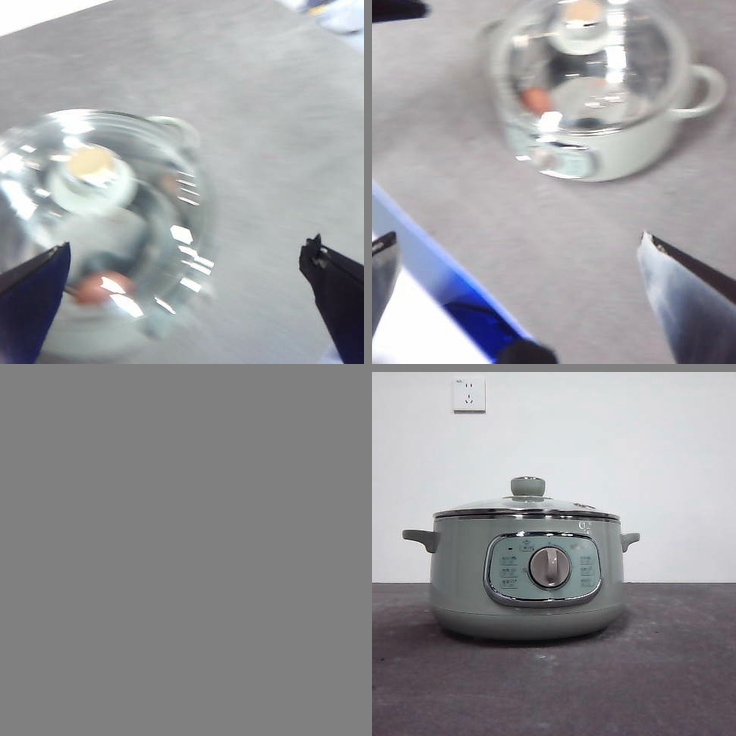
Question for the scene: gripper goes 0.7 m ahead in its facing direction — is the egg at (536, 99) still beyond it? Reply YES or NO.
NO.

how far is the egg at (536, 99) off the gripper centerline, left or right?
Right 0.025 m.

